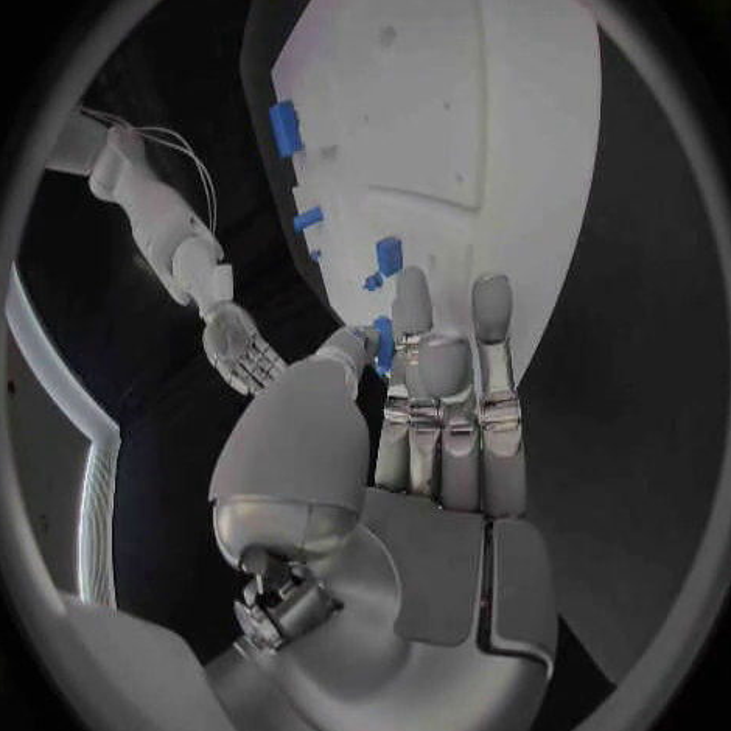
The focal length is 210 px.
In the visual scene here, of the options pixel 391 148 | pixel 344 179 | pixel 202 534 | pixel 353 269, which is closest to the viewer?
pixel 391 148

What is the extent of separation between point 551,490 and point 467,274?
153 millimetres

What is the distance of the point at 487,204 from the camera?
0.084 metres

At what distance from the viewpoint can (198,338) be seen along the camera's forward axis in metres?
1.173

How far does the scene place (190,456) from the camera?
803 millimetres

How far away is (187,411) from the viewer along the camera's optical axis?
955 mm

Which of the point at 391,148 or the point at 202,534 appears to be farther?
the point at 202,534

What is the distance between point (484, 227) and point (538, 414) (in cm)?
10.3

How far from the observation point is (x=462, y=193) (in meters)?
0.086

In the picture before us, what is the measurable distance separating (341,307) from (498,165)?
31.9 cm

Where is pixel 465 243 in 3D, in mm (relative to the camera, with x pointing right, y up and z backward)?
(56, 56, -104)

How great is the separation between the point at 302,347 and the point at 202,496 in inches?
28.83

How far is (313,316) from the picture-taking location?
112.5 cm

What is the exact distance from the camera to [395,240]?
0.142 meters

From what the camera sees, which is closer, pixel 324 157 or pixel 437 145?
pixel 437 145

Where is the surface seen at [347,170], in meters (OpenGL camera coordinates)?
(-0.017, 0.144, -0.163)

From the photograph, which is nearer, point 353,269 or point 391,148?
point 391,148

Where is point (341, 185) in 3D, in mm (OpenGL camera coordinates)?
(-25, 146, -185)

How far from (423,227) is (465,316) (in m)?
0.054

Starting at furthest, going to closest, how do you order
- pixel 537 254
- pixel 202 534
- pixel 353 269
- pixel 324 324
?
pixel 324 324 > pixel 202 534 > pixel 353 269 > pixel 537 254

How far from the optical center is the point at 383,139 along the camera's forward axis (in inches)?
4.28

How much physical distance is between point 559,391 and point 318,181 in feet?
0.971

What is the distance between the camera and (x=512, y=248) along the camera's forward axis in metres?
0.084
